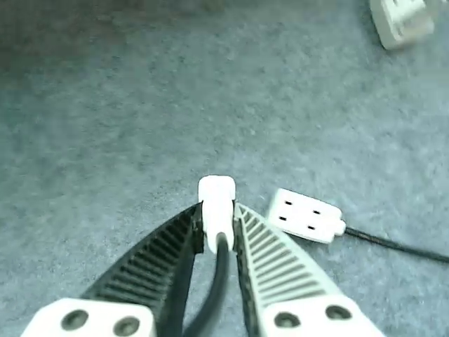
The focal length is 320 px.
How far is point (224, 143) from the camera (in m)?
0.26
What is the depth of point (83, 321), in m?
0.07
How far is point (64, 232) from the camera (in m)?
0.26
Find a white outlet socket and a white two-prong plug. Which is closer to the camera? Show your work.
White outlet socket: at (306, 215), depth ≈ 23.0 cm
White two-prong plug: at (217, 192), depth ≈ 13.0 cm
Compare the depths: 13.0 < 23.0
Closer to the camera: white two-prong plug
